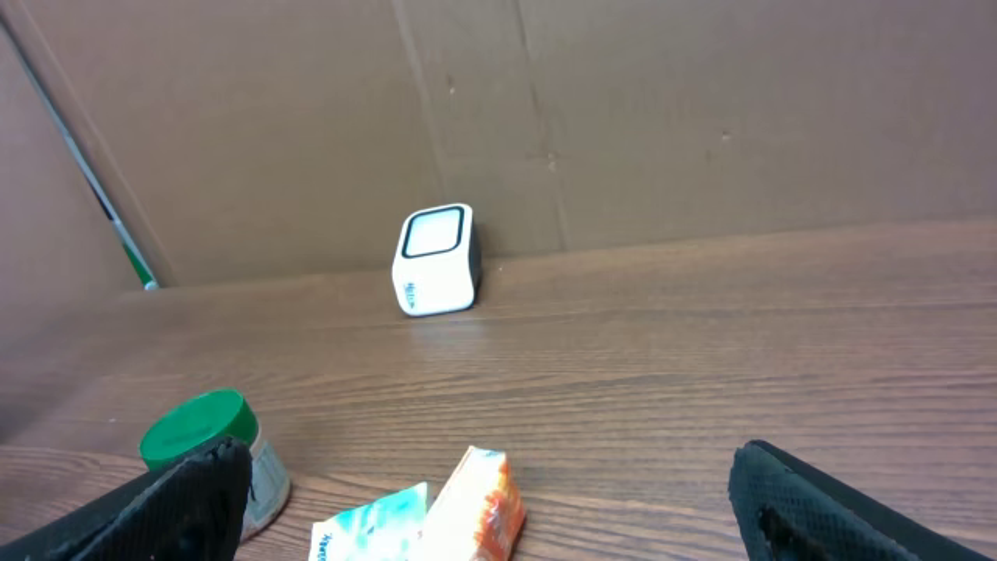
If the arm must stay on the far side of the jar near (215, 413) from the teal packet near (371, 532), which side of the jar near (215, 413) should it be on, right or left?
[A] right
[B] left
[B]
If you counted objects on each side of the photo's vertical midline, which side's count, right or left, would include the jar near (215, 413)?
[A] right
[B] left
[B]
